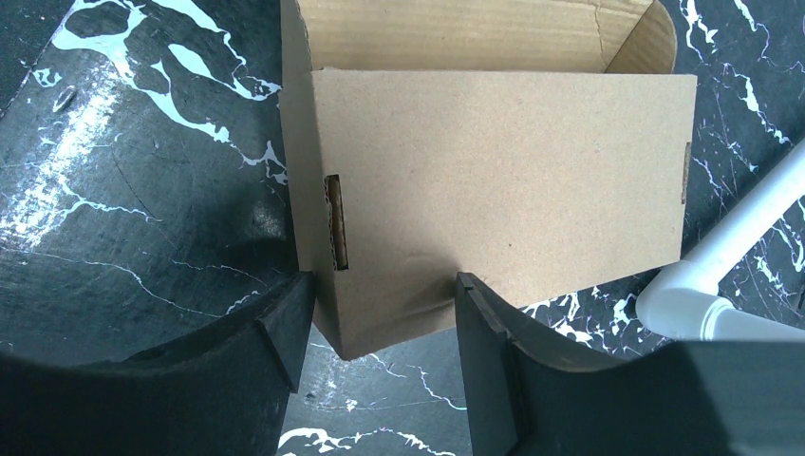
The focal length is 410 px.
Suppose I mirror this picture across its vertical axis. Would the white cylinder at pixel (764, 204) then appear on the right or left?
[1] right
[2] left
[2]

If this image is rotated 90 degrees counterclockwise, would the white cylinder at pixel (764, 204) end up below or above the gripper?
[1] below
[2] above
[2]

